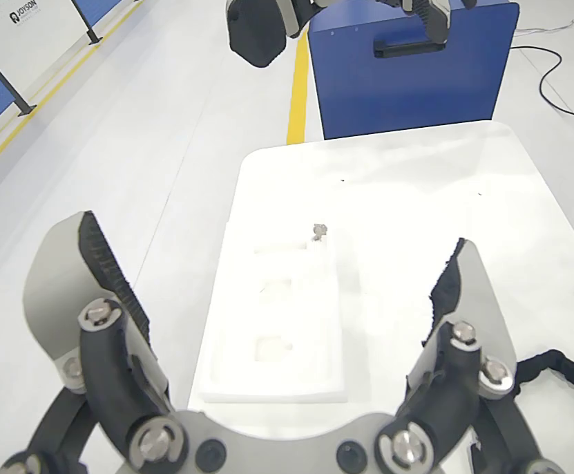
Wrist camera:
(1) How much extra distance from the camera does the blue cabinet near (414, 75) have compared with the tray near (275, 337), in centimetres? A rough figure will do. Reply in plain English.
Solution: Around 22 centimetres deeper.
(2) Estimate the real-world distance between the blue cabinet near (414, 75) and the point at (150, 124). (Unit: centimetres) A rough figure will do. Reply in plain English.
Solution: Estimated: 199 centimetres.
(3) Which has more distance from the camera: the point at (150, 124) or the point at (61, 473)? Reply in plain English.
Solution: I think the point at (150, 124).
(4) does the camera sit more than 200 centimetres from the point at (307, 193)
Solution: no
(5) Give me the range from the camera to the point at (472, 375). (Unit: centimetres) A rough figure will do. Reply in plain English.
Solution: Looks like 8 centimetres.
